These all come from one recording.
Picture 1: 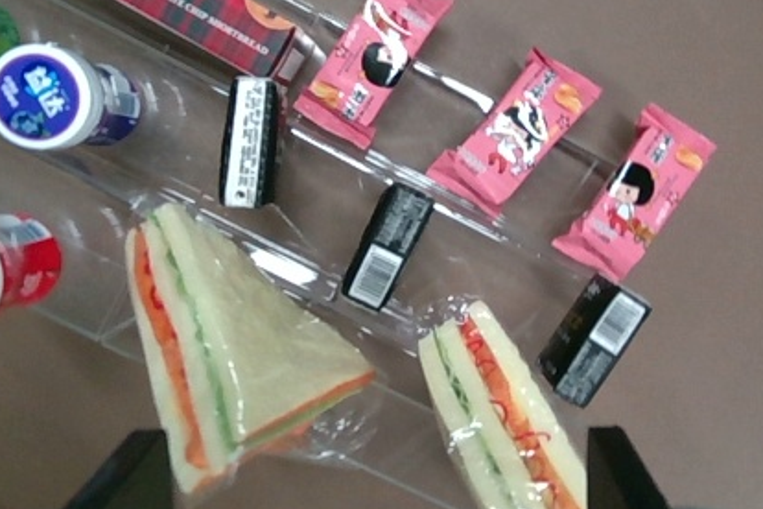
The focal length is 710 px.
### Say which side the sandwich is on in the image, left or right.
left

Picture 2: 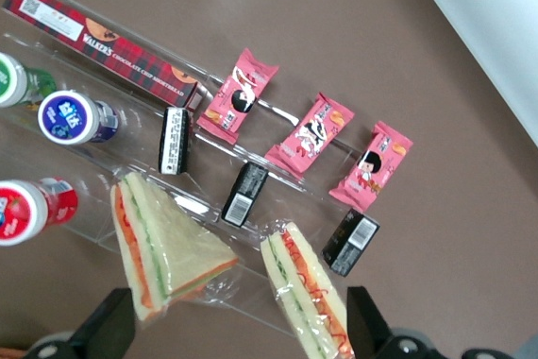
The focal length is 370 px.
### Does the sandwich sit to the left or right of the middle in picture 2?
left

